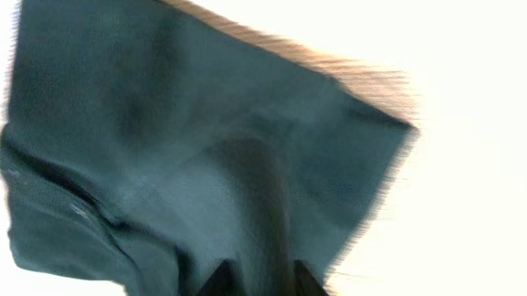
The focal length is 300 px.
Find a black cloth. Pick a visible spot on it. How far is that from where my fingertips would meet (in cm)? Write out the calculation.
Where the fingertips would meet: pixel (261, 272), depth: about 9.5 cm
Black cloth: pixel (194, 155), depth: about 16.9 cm
Ahead = object depth - fingertip depth = 16.9 - 9.5 = 7.4 cm
Right of the fingertips: about -3.8 cm
Down from the fingertips: about -3.9 cm
Straight-line distance = sqrt(ahead^2 + right^2 + down^2) = sqrt(7.4^2 + (-3.8)^2 + (-3.9)^2) = 9.2 cm
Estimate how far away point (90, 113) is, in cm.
17.5
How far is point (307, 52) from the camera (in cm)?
14.3
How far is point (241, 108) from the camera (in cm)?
15.4
